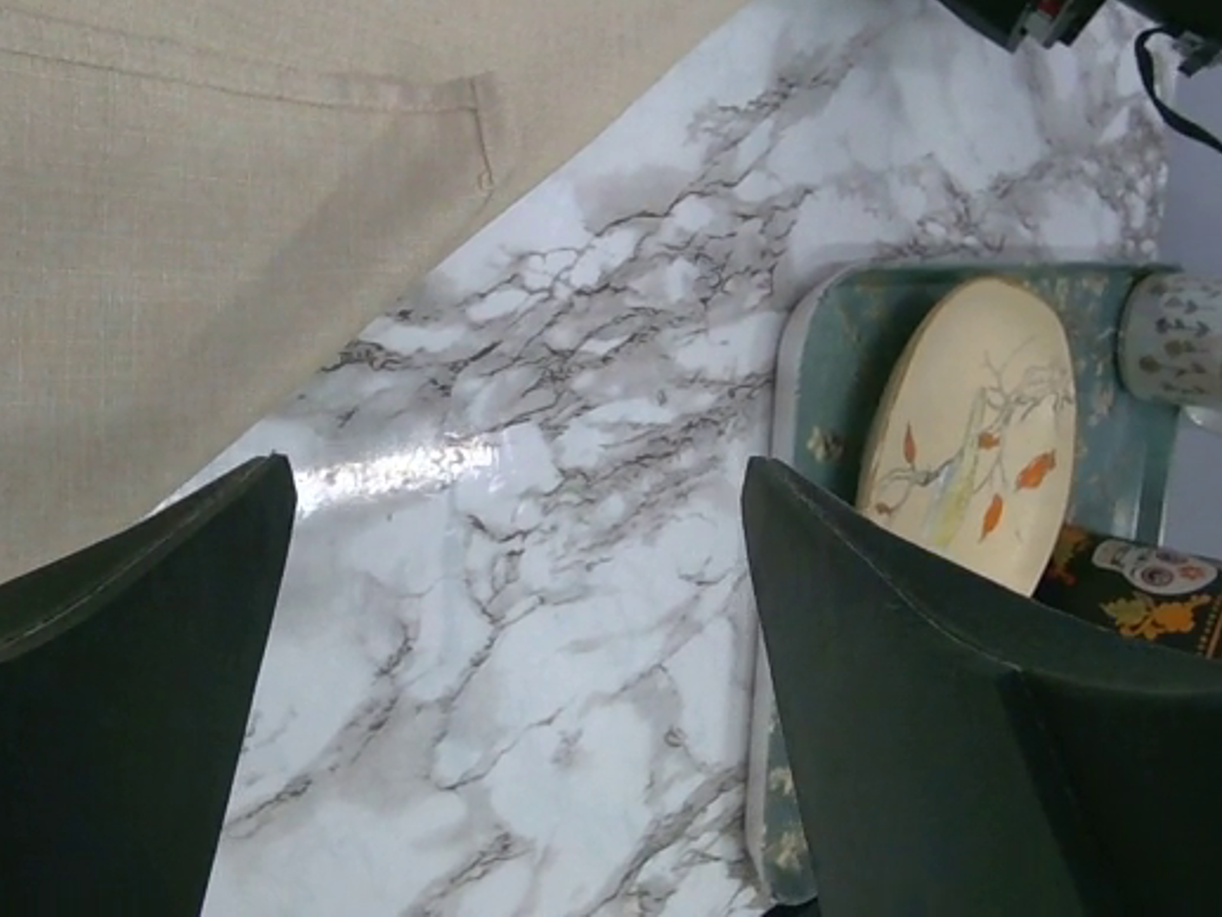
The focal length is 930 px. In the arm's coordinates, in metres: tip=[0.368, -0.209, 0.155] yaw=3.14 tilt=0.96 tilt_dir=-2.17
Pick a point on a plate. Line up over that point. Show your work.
Plate: pixel (970, 438)
Spot straight below the gripper: (232, 383)
Offset right in the image: about 0.381 m
Offset up in the image: about -0.066 m
Image right, in the arm's axes = (cos(yaw), sin(yaw)) = (cos(3.14), sin(3.14)) = (-1.000, 0.002)
Image up, in the arm's axes = (-sin(yaw), cos(yaw)) = (-0.002, -1.000)
Move = offset right * image right + offset up * image up = 0.381 * (-1.000, 0.002) + (-0.066) * (-0.002, -1.000) = (-0.381, 0.067) m
Goal = tip + move = (0.368, -0.209) + (-0.381, 0.067) = (-0.013, -0.142) m
Distance to move = sqrt((-0.381)^2 + 0.067^2) = 0.387 m
Lined up already (within 0.02 m)? 0.387 >= 0.02, so no
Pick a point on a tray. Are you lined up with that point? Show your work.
Tray: pixel (849, 327)
Spot straight below the gripper: (232, 383)
Offset right in the image: about 0.284 m
Offset up in the image: about -0.003 m
Image right, in the arm's axes = (cos(yaw), sin(yaw)) = (cos(3.14), sin(3.14)) = (-1.000, 0.002)
Image up, in the arm's axes = (-sin(yaw), cos(yaw)) = (-0.002, -1.000)
Move = offset right * image right + offset up * image up = 0.284 * (-1.000, 0.002) + (-0.003) * (-0.002, -1.000) = (-0.284, 0.004) m
Goal = tip + move = (0.368, -0.209) + (-0.284, 0.004) = (0.084, -0.205) m
Distance to move = sqrt((-0.284)^2 + 0.004^2) = 0.284 m
Lined up (within 0.02 m)? 0.284 >= 0.02, so no
